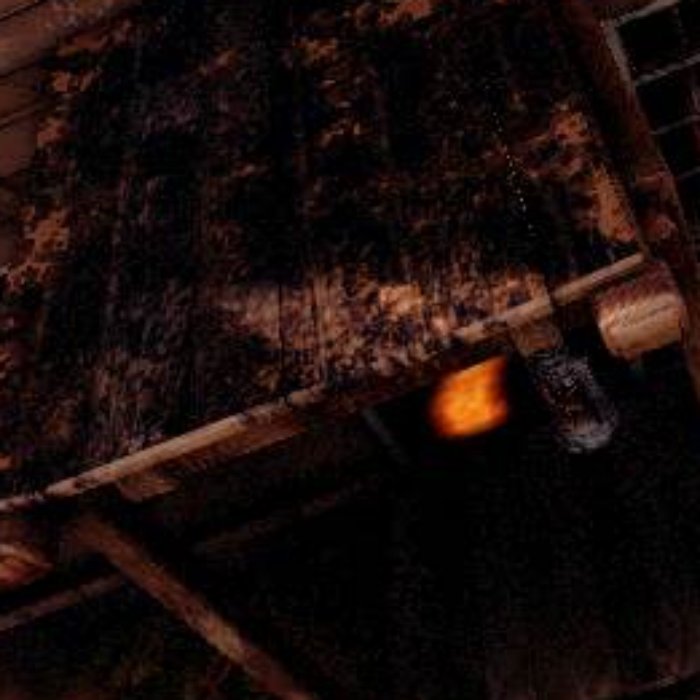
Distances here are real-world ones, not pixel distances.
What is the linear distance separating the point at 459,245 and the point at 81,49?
237 cm

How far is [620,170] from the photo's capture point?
247cm

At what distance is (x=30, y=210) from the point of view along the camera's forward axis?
3423 mm

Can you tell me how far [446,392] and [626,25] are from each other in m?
2.97

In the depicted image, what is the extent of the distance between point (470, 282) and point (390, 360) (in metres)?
0.29

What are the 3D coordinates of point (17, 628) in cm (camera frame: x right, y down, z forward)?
(-248, 215, 791)

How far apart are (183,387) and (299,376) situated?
37 cm

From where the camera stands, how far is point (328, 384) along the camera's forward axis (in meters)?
2.35

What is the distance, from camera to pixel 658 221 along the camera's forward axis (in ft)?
7.55

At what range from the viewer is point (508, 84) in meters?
2.65

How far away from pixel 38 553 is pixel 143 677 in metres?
4.49

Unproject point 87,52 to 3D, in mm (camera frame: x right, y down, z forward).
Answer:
(-1079, -1305, 3944)

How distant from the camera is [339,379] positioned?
92.2 inches

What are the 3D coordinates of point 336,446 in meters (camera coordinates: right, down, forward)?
(-0.02, 0.60, 5.88)

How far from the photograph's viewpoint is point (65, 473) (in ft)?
8.59

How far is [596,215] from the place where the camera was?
221 cm

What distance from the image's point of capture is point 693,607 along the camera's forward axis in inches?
166

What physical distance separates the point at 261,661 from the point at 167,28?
2.72 m
